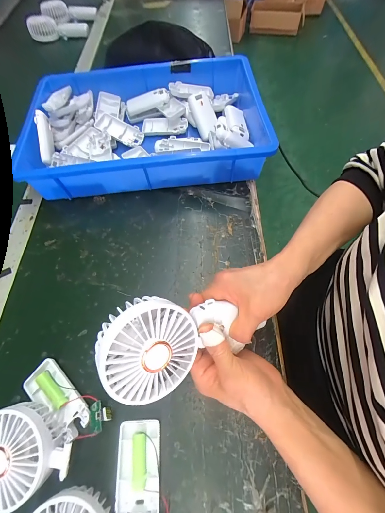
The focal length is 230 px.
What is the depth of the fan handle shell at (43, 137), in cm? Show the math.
Endpoints: (40, 110), (49, 165)
Real span ≈ 10.2 cm
Span in the image = √((49 − 40)² + (165 − 110)²) = 56 px
Depth = focal length × real span / span in the image = 230 × 10.2 / 56 = 41.9 cm
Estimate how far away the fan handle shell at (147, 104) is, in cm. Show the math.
Endpoints: (126, 109), (169, 94)
Real span ≈ 9.8 cm
Span in the image = √((169 − 126)² + (109 − 94)²) = 46 px
Depth = focal length × real span / span in the image = 230 × 9.8 / 46 = 49.0 cm
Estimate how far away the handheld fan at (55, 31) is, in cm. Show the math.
Endpoints: (26, 23), (88, 35)
Real span ≈ 21.0 cm
Span in the image = √((88 − 26)² + (35 − 23)²) = 63 px
Depth = focal length × real span / span in the image = 230 × 21.0 / 63 = 76.7 cm
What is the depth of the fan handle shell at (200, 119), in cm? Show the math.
Endpoints: (190, 95), (208, 141)
Real span ≈ 9.9 cm
Span in the image = √((208 − 190)² + (141 − 95)²) = 49 px
Depth = focal length × real span / span in the image = 230 × 9.9 / 49 = 46.5 cm
